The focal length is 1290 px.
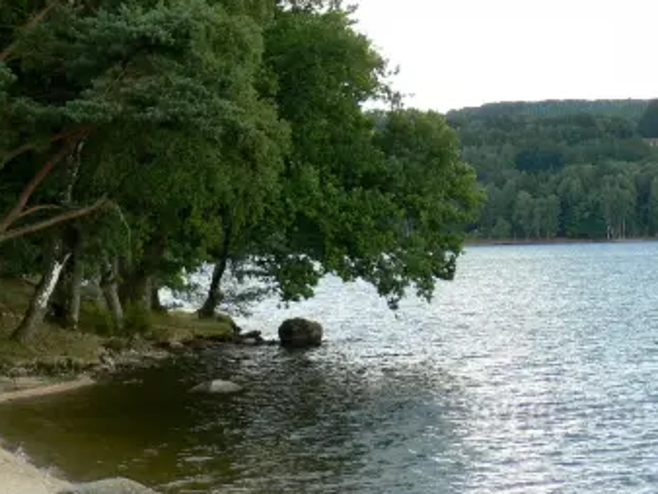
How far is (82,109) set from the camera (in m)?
31.0

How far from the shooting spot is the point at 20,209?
113 ft

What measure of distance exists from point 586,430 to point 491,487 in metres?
8.05

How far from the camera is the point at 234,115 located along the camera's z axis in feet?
105

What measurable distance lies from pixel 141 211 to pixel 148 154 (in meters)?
6.04

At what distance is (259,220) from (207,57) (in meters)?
17.5

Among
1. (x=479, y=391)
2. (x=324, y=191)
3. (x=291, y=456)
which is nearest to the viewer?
(x=291, y=456)

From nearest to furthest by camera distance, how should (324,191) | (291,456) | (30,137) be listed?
(291,456)
(30,137)
(324,191)

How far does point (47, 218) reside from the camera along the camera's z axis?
3728 centimetres

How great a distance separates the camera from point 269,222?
4901cm

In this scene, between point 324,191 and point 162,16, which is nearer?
point 162,16

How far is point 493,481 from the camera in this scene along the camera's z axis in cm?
2509

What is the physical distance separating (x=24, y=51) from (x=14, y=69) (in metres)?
2.15

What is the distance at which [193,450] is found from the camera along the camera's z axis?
90.5ft

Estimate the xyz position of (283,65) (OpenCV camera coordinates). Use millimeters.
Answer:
(-1733, -6885, 48564)

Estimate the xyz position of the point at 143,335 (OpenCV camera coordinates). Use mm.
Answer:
(-7227, 3442, 49797)

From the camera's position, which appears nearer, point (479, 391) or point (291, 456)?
point (291, 456)

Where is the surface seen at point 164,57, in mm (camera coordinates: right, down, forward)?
(-4063, -4688, 31625)

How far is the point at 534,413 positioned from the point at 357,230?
16.1 meters

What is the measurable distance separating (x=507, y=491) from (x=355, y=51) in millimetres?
27405

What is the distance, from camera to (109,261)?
4548 cm

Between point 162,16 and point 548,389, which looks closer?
point 162,16

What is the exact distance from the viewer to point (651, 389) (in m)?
40.1
